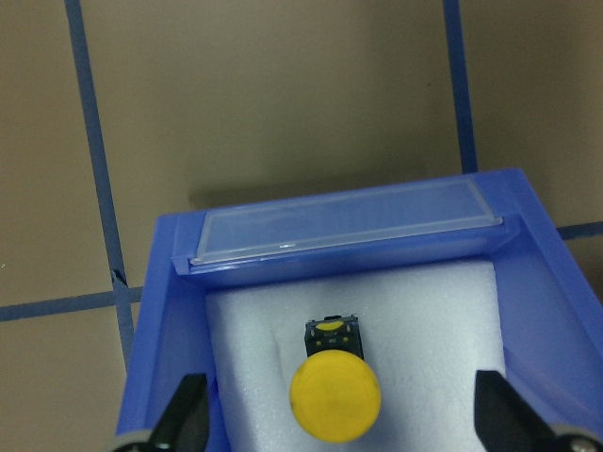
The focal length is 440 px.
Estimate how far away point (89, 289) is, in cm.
29.1
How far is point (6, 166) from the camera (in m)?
0.286
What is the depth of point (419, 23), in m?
0.274
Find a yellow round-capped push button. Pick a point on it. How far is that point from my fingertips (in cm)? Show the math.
Where the fingertips would meet: at (338, 384), depth: about 16.0 cm
Yellow round-capped push button: at (334, 393), depth: about 17.9 cm
Ahead = object depth - fingertip depth = 17.9 - 16.0 = 1.9 cm
Right of the fingertips: about 0.0 cm
Down from the fingertips: about 1.0 cm
Straight-line distance = sqrt(ahead^2 + right^2 + down^2) = sqrt(1.9^2 + 0.0^2 + 1.0^2) = 2.1 cm
